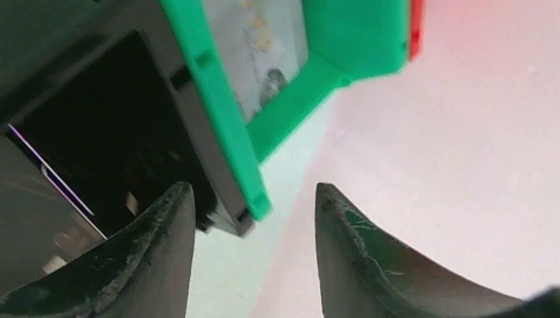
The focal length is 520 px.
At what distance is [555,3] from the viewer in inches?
12.52

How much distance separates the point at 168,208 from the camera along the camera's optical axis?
12.0 centimetres

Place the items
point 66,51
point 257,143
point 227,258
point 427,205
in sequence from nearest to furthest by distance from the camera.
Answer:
1. point 66,51
2. point 257,143
3. point 427,205
4. point 227,258

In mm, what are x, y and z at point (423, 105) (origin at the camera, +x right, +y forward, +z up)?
(101, 375, 38)

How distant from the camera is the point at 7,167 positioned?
0.615 feet

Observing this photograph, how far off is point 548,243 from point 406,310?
0.316 metres

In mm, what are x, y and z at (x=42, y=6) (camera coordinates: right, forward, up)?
(-67, 143, 43)

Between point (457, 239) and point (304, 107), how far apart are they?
153mm

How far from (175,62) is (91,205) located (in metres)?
0.097

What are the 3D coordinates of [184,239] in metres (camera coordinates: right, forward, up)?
(-0.023, 0.123, -0.019)

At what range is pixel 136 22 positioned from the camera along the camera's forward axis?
0.135 metres

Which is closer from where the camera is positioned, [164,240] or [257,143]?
[164,240]

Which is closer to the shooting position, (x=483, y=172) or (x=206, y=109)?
(x=206, y=109)

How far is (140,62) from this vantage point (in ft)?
0.506

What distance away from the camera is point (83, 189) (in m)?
0.213

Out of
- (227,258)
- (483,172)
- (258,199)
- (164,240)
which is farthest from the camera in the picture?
(227,258)

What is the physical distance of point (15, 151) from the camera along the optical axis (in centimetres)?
18.6

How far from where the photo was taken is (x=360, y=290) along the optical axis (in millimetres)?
80

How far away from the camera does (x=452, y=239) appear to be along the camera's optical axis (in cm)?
37.4

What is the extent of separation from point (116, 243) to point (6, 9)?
0.290 ft

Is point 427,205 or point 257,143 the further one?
point 427,205

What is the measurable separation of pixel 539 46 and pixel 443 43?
6.0 cm

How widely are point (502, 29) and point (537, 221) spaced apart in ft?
0.407
